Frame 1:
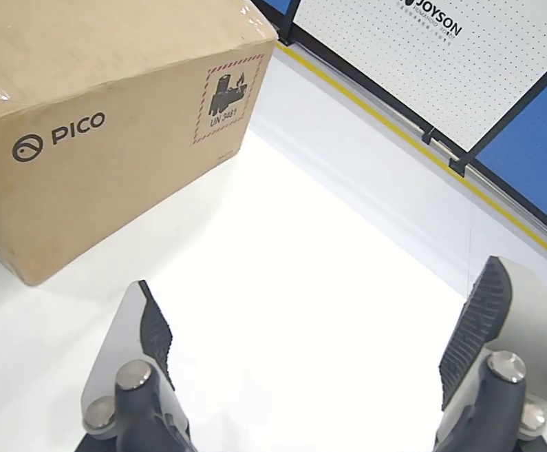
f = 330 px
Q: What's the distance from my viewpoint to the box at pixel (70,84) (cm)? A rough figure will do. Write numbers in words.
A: twenty-two centimetres
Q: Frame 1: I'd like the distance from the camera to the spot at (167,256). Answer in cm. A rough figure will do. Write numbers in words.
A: thirty-six centimetres
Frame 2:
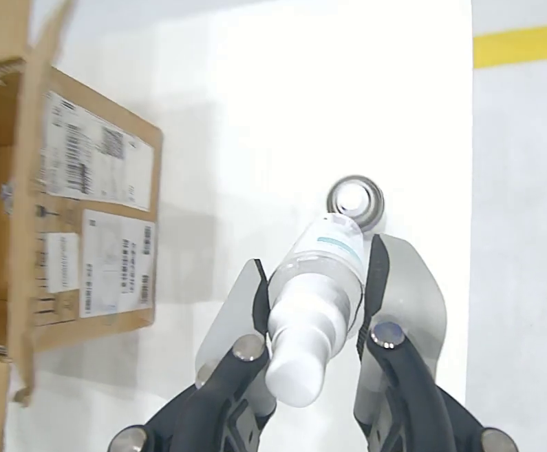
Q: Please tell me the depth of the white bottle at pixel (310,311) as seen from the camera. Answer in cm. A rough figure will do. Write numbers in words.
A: nine centimetres
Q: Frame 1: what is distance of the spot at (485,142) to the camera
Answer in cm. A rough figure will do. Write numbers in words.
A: two hundred three centimetres
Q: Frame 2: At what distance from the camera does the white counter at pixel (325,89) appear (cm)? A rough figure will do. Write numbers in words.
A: thirty-six centimetres
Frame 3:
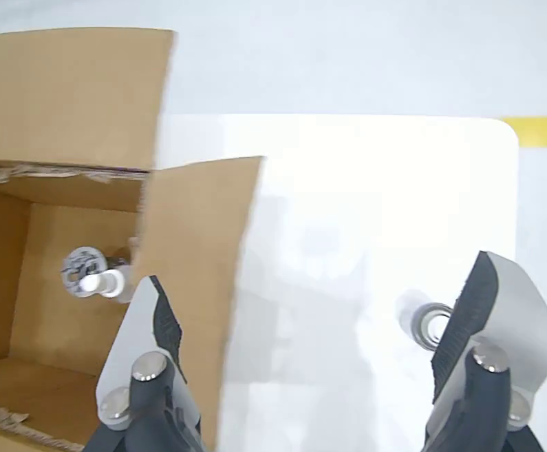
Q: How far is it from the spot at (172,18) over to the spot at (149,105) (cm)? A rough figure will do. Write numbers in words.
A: one hundred twenty-five centimetres
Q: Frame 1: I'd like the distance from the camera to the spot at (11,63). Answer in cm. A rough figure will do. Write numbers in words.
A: twenty-one centimetres
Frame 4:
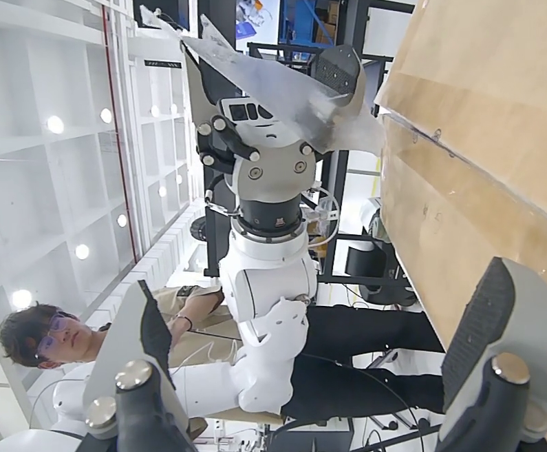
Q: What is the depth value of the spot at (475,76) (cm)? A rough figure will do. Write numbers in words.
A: seventeen centimetres
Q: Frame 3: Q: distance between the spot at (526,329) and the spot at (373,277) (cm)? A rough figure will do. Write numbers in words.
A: thirty-one centimetres
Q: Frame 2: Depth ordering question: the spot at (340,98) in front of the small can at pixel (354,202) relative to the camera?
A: nope
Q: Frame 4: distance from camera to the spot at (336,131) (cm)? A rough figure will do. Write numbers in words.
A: twenty-seven centimetres
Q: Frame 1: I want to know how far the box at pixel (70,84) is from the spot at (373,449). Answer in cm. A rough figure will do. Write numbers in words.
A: thirty-eight centimetres
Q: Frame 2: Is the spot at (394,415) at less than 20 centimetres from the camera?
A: yep
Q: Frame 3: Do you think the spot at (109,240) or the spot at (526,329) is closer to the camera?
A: the spot at (526,329)
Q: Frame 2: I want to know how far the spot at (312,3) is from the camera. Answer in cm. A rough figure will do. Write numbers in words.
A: thirty-seven centimetres
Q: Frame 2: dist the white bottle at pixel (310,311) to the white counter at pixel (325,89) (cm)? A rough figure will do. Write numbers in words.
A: thirty-one centimetres
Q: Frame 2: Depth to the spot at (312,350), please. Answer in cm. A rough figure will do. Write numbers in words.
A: eight centimetres
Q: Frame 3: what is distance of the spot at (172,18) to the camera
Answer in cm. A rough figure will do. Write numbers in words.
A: one hundred thirty-one centimetres
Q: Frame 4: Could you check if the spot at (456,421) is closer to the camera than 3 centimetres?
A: nope
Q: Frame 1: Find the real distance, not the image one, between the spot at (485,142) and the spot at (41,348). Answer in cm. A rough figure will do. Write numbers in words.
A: two hundred forty-three centimetres
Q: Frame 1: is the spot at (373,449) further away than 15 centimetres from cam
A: yep
